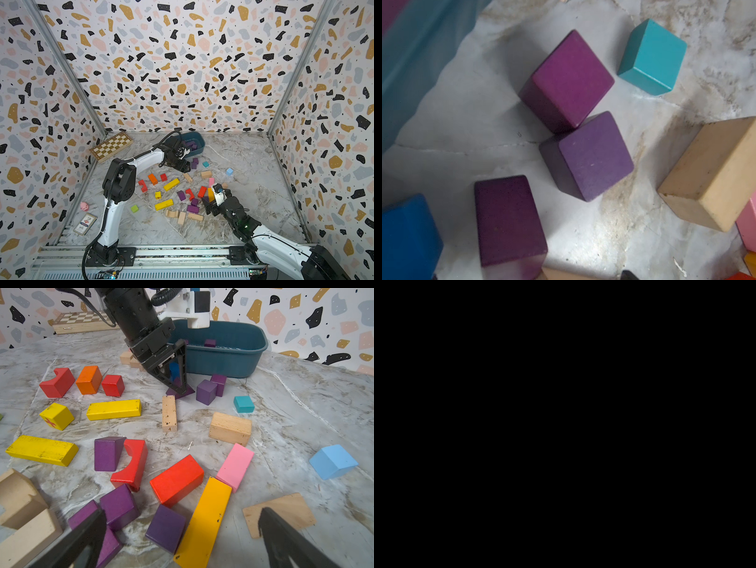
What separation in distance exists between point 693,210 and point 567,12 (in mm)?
129

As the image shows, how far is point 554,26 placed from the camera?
12.4 cm

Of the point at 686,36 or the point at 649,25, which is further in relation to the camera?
the point at 686,36

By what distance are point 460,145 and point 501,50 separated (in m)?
0.051

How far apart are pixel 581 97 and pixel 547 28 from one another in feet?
0.165

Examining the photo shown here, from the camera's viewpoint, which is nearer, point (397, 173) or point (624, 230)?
point (397, 173)

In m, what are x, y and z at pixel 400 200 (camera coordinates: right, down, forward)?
(-0.078, 0.026, 0.082)

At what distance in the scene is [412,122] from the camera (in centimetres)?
8.8

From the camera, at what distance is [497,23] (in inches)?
4.31

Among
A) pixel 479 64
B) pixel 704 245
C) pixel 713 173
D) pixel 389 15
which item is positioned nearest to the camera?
pixel 389 15

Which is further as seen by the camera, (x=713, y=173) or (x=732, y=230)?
(x=732, y=230)

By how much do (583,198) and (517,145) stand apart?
4.3cm

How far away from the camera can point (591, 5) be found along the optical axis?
13.5 cm

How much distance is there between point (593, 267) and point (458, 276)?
0.259 feet

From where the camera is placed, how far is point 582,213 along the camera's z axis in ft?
0.411

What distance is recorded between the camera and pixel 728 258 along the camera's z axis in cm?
17.4

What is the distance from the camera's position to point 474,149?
0.100m

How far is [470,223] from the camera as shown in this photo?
0.315 feet

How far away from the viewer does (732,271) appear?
0.176m

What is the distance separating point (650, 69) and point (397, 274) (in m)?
0.151

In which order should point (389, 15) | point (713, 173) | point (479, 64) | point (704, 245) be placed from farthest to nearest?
1. point (704, 245)
2. point (713, 173)
3. point (479, 64)
4. point (389, 15)

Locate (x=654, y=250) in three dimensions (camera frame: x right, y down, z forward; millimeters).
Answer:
(55, 70, 146)

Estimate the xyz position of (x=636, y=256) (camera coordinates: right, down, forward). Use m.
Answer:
(0.043, 0.072, 0.140)
